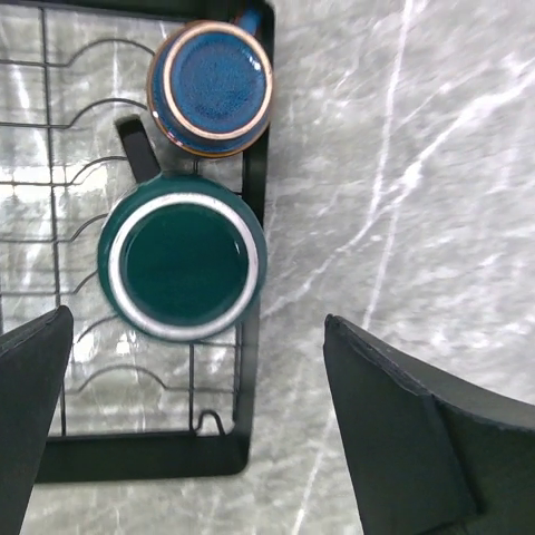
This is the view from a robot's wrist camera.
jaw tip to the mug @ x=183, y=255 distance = 61 mm
